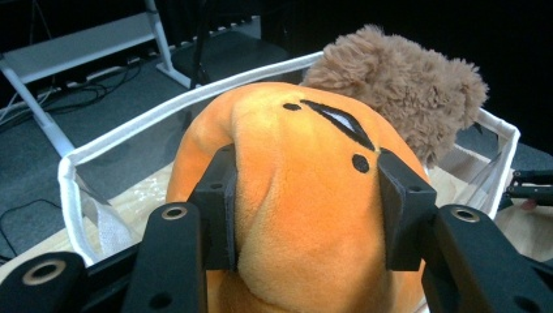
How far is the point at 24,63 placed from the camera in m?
1.280

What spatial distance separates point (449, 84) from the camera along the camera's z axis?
0.180m

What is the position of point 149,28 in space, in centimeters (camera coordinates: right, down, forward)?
(-72.7, -74.3, 162.2)

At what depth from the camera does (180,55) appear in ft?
3.537

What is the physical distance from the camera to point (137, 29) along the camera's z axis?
158.0 centimetres

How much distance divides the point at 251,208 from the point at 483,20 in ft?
4.313

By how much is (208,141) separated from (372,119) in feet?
0.220

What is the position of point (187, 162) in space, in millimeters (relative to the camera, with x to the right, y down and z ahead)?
(-38, 3, 121)

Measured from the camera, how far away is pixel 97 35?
144.3 cm

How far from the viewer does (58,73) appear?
161.5 cm

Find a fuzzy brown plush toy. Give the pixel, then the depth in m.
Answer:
(406, 85), 0.176 m

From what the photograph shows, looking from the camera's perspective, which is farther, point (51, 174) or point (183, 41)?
point (183, 41)

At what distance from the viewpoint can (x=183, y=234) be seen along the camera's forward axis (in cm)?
6.3

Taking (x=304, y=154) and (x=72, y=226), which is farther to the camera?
(x=72, y=226)

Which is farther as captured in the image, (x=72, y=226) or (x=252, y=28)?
(x=252, y=28)

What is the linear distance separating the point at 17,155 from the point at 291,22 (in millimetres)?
1406

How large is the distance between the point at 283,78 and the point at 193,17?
83.12 inches

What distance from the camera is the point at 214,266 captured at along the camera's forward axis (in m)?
0.080

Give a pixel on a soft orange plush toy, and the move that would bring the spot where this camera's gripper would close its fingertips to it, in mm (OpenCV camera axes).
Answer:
(307, 196), offset (-1, 5, -30)
